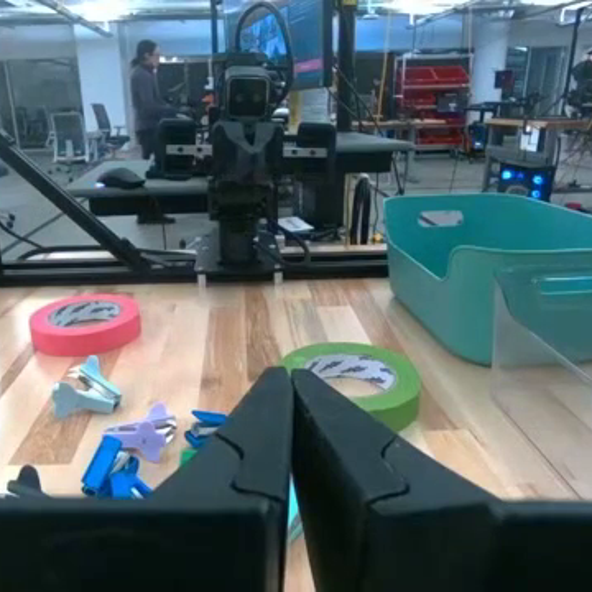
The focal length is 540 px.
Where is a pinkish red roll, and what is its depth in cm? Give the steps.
Position in the image: (86, 323)
Endpoints: (32, 332), (138, 317)
Size in the image = sqrt((138 - 32)^2 + (332 - 317)^2) = 107 px
Actual size ≈ 10.9 cm
Depth = focal length * actual size / size in the image = 540 * 10.9 / 107 = 55.0 cm
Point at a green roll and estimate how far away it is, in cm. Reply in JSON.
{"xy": [339, 360], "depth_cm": 48.2}
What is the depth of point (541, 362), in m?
0.47
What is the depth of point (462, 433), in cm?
40.6
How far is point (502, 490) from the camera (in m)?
0.34
